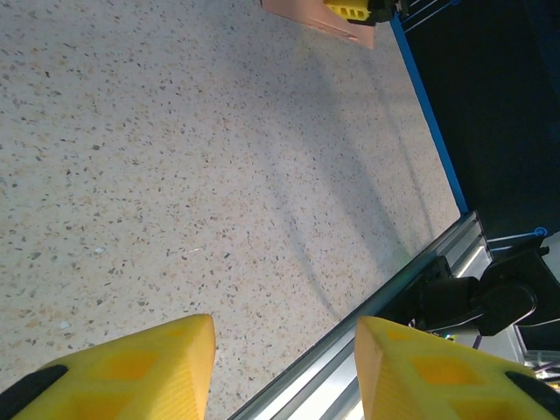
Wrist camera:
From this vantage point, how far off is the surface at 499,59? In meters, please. 0.569 m
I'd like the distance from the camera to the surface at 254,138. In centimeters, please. 29.6 cm
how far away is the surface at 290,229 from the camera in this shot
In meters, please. 0.299 m
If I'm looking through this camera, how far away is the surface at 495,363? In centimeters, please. 6.5 cm
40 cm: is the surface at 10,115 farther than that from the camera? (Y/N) N
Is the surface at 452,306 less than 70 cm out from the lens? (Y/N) Y
